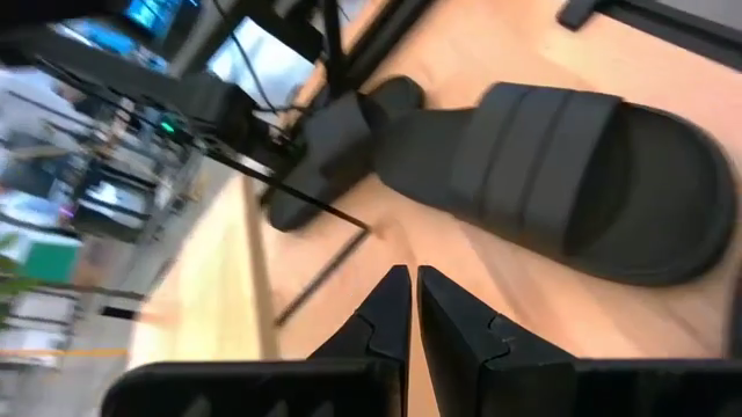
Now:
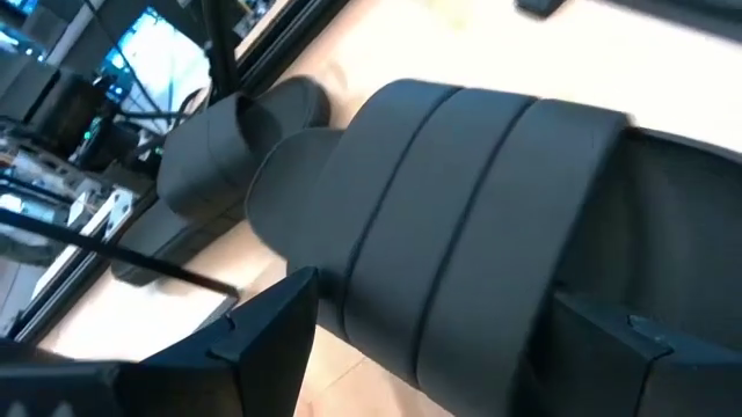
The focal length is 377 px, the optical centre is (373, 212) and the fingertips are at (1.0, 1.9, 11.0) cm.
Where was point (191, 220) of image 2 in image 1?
[331, 181]
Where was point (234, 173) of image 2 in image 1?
[361, 147]
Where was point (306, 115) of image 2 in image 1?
[410, 103]
